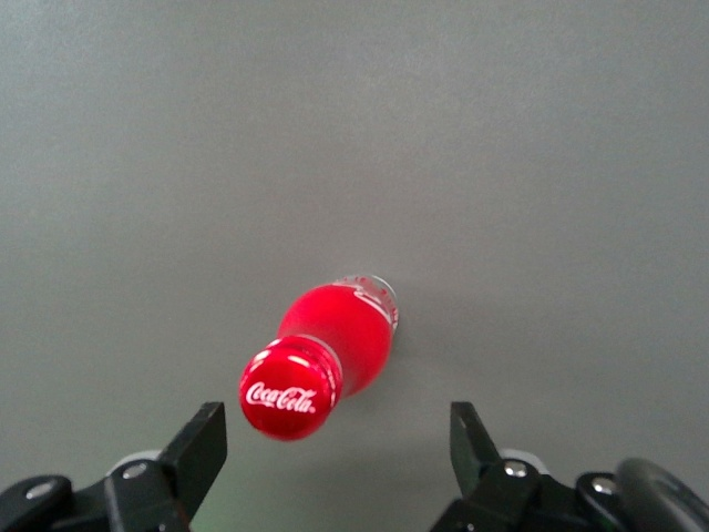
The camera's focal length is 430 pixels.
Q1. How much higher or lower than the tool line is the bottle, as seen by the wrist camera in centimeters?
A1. 2.9 cm up

